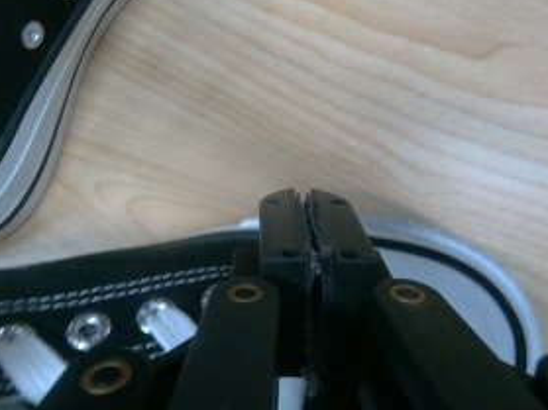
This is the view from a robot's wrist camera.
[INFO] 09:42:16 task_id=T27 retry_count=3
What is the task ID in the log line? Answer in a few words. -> T27
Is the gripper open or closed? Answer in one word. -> Closed
Estimate how far the white toe cap at [452, 277] lies from pixel [260, 16] in the physical scene. Use m. Leave out the unit. -> 0.132
So how far away from us is the white toe cap at [452, 277] in this picture? Use m. Leave out the unit. -> 0.158
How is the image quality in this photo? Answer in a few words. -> Dim, slightly soft and grainy
the depth at pixel [356, 138]? Use m. Leave out the unit. -> 0.173
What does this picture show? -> A black gripper is in front of a black and white canvas sneaker on a light wood-grain surface, with part of another black shoe at the upper left.
